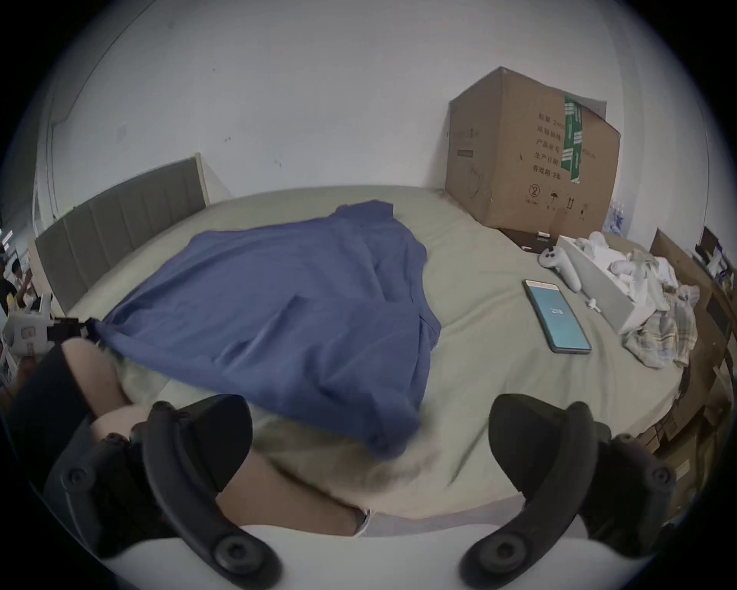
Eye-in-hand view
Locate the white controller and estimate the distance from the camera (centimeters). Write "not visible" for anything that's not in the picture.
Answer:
column 558, row 264, 35.5 centimetres
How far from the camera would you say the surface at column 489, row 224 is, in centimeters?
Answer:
57.8 centimetres
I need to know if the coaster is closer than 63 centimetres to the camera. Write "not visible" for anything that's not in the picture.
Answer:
not visible
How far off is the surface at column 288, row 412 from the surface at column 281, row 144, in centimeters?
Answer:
127.8 centimetres
